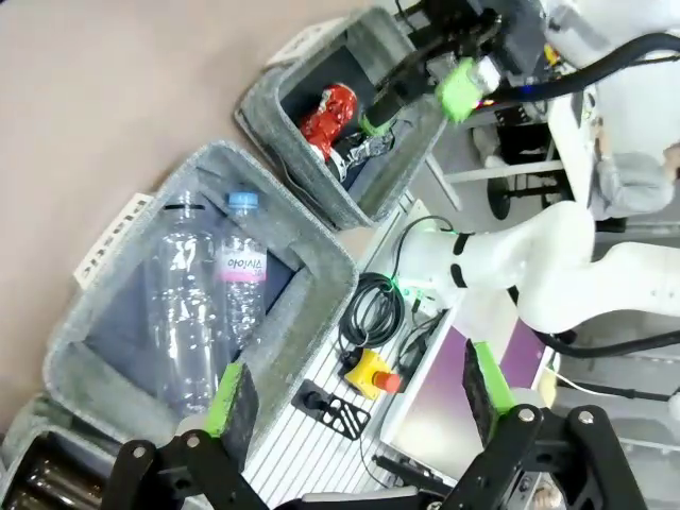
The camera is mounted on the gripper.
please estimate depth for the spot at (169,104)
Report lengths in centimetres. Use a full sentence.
The spot at (169,104) sits 37 centimetres from the camera.

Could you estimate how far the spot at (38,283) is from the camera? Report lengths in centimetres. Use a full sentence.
From the viewpoint of this photo, the spot at (38,283) is 31 centimetres away.

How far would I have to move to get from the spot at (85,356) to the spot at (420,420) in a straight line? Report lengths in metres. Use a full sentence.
Taking depth into account, the spot at (85,356) and the spot at (420,420) are 0.55 metres apart.

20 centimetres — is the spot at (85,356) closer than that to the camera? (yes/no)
no

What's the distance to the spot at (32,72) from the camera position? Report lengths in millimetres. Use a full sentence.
From where the picture was taken, the spot at (32,72) is about 275 millimetres away.

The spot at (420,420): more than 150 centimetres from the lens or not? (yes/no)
no

